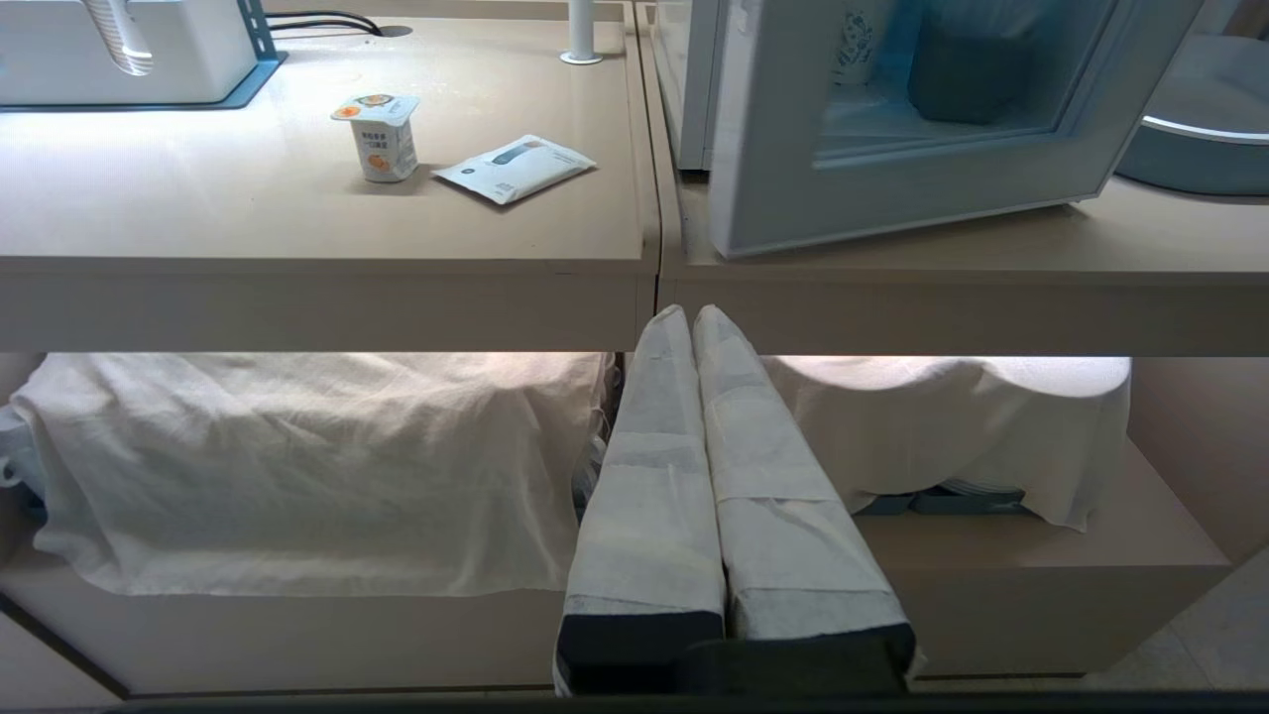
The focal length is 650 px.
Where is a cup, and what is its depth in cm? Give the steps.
Location: (377, 136)
Endpoints: (374, 182), (375, 94)
Span in pixels = sqrt((375 - 374)^2 + (182 - 94)^2) = 88 px
Actual span ≈ 7.6 cm
Distance from the camera = focal length * actual span / span in pixels = 650 * 7.6 / 88 = 56.1 cm
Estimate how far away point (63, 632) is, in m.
0.899
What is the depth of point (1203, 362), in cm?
92.2
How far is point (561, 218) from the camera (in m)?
0.543
